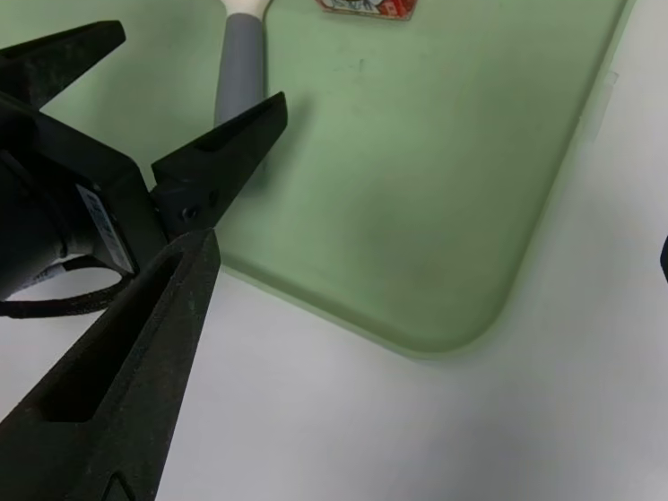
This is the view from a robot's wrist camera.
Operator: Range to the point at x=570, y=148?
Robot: 23.1 centimetres
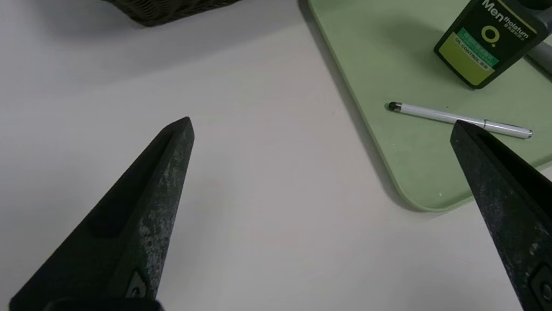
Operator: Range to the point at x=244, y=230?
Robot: 29.2 centimetres
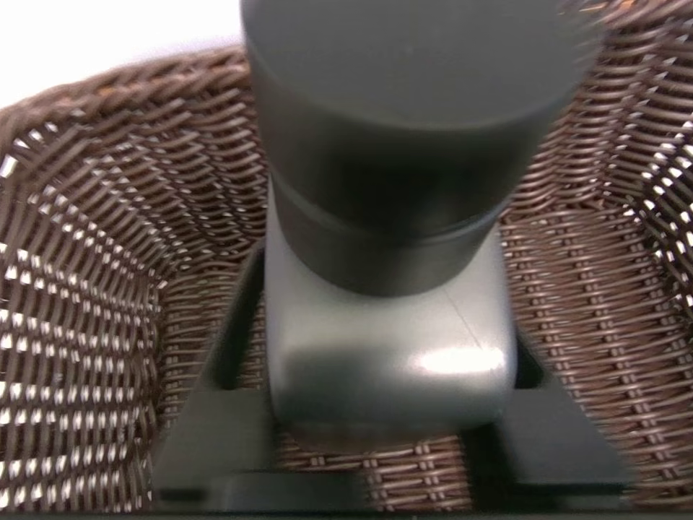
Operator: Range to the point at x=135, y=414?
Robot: 19.2 centimetres
